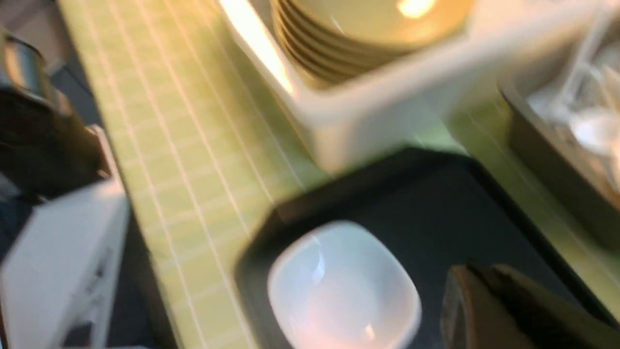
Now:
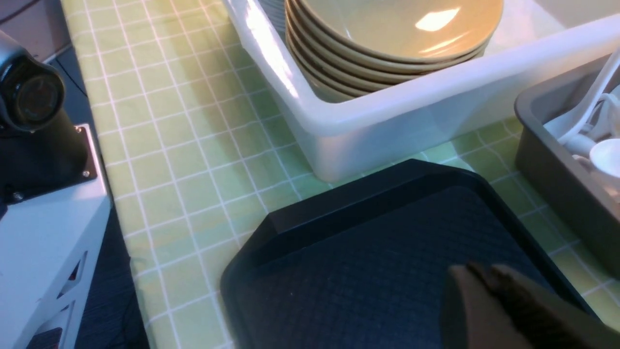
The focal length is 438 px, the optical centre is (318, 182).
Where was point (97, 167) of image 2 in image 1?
[111, 167]
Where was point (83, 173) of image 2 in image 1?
[99, 173]
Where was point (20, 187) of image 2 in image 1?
[43, 189]
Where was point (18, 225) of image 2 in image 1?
[41, 227]
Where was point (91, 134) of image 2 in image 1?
[103, 134]
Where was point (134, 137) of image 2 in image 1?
[143, 137]
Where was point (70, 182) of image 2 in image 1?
[88, 182]
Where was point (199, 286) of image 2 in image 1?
[214, 274]
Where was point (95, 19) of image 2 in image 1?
[95, 22]
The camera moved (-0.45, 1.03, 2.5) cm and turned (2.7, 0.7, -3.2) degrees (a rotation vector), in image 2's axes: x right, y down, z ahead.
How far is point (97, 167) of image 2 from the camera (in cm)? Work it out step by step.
In image 1: (111, 167)
Lens distortion: small
With the camera's turn undone = (111, 167) rotated by (-2.7, -0.7, 3.2) degrees = (105, 176)
Disparity in y = 176 - 167 = 9 px, too small to triangulate
Depth: about 46.1 cm
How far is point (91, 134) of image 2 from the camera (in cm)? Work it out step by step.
In image 1: (103, 134)
Lens distortion: small
With the camera's turn undone = (103, 134) rotated by (-2.7, -0.7, 3.2) degrees = (100, 142)
Disparity in x = 100 - 91 = 9 px, too small to triangulate
Depth: about 47.7 cm
